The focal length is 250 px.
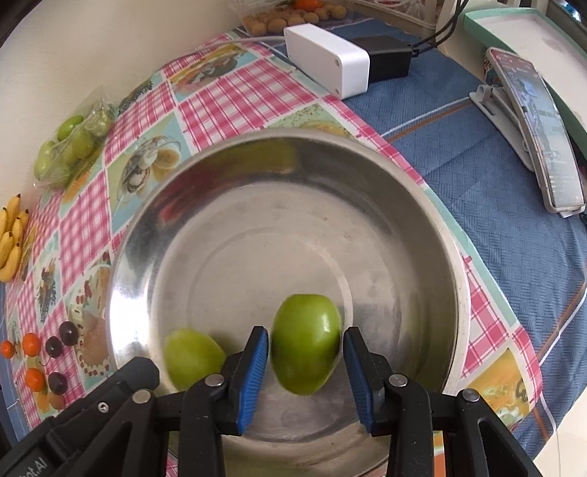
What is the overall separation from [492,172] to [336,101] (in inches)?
5.91

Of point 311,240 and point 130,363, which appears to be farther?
point 311,240

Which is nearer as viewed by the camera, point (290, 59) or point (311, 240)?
point (311, 240)

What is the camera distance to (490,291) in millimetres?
125

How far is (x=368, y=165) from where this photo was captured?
0.457 feet

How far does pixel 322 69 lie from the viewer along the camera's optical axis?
0.196 m

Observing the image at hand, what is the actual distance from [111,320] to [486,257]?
0.271 m

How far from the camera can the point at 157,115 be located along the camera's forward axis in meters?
0.260

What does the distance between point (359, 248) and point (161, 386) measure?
17.1 centimetres

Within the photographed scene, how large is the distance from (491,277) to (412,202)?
0.081m

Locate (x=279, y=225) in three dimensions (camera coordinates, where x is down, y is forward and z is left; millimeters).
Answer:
(-9, 170, 9)

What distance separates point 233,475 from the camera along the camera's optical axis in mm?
95

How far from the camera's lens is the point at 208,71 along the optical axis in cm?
27.3

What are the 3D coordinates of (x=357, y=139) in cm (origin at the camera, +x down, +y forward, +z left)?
(-8.0, 18.4, -5.0)

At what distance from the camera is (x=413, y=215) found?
12.7 centimetres

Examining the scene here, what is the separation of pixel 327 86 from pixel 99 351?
0.337 meters

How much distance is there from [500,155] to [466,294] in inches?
6.01

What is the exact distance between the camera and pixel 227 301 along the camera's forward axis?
6.30 inches

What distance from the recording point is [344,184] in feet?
0.516

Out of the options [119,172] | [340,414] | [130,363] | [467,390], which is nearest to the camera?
[467,390]

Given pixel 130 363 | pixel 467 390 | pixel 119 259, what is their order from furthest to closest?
pixel 119 259 → pixel 130 363 → pixel 467 390

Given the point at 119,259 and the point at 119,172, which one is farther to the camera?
the point at 119,172

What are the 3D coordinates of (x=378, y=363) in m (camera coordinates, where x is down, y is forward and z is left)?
(0.047, 0.083, -0.033)
